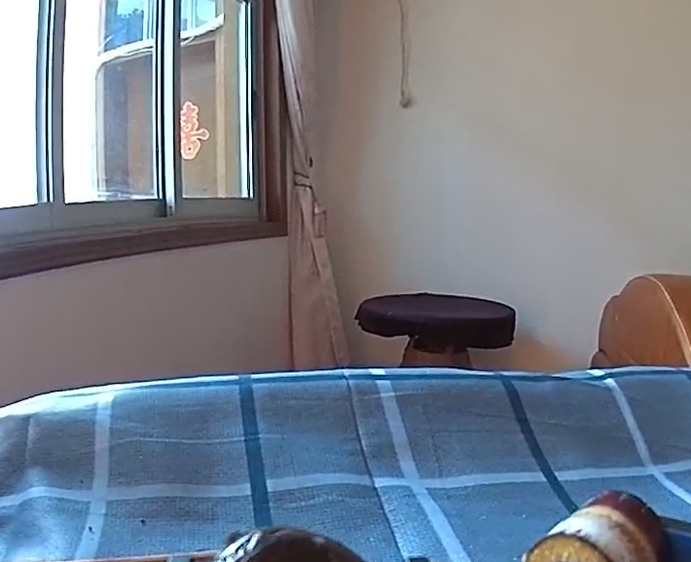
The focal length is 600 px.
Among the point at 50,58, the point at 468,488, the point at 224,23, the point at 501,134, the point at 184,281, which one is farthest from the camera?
the point at 501,134

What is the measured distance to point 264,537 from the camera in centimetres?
10.1

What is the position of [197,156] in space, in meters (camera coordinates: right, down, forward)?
(-0.524, -0.469, 2.097)

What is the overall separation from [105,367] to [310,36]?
62.96 inches

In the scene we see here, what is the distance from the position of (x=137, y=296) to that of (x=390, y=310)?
3.110 ft

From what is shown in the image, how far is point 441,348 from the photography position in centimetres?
213.9

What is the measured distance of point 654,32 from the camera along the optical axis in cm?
218.6

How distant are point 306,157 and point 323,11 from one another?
80.0cm

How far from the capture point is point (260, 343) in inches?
90.44

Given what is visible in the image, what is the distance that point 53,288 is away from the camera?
1281 mm

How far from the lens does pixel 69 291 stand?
1.335 meters

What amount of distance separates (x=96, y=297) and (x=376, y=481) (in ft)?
4.109

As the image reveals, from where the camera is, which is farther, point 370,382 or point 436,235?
point 436,235

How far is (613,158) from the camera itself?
2.315 m

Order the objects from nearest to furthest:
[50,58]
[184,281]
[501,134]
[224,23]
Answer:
1. [50,58]
2. [184,281]
3. [224,23]
4. [501,134]

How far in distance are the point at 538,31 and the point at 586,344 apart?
4.502ft

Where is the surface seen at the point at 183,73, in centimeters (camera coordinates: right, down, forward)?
(-53.8, -74.6, 194.5)

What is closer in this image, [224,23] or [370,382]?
[370,382]

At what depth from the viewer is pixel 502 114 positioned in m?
2.453

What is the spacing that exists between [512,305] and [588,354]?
39.5 centimetres

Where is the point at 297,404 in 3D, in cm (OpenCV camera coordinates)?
(-3.5, 8.8, 42.0)

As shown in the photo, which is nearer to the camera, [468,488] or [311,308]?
[468,488]

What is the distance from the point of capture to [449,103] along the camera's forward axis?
2.521 metres
